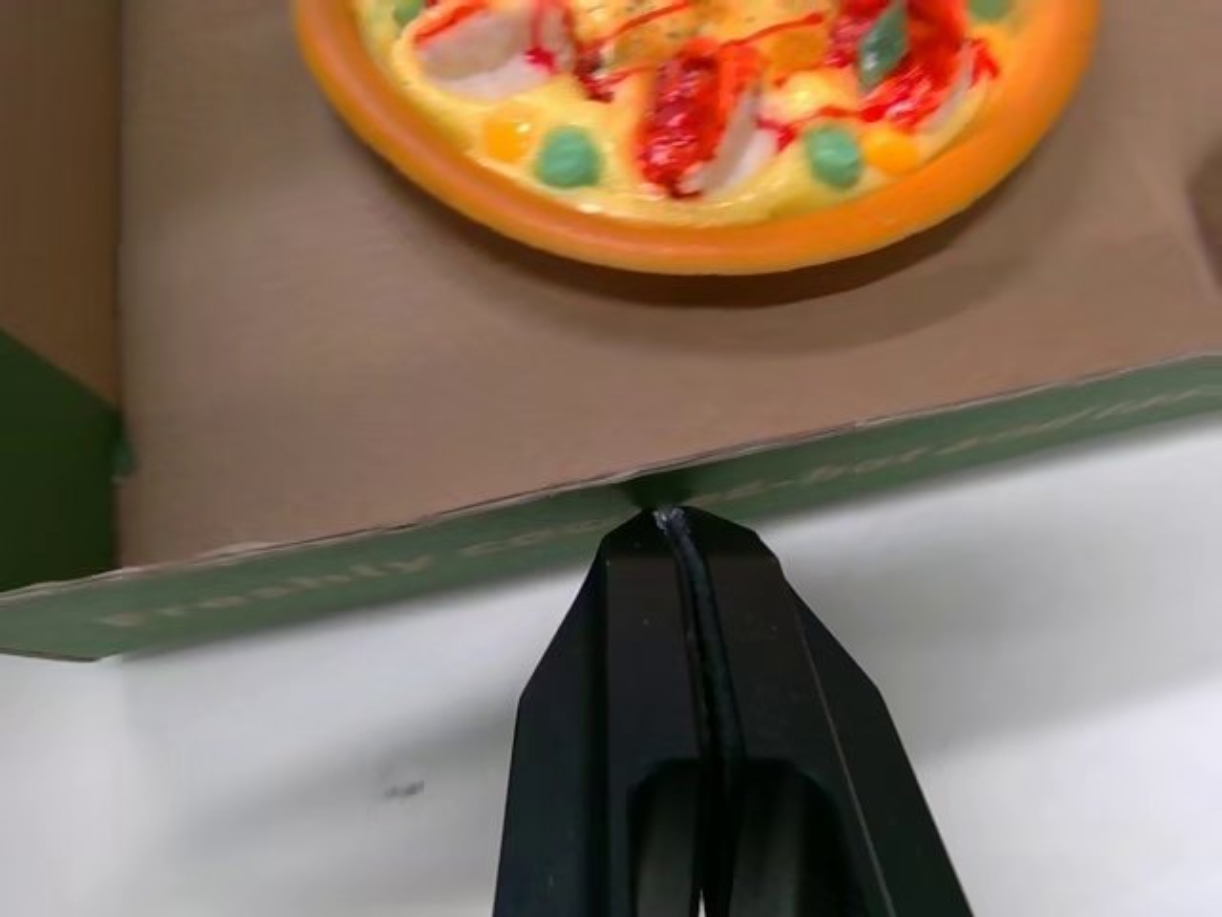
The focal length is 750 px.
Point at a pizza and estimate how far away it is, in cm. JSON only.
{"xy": [690, 113], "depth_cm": 13.8}
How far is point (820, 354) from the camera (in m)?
0.144
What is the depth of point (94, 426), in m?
0.134
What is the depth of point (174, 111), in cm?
16.7
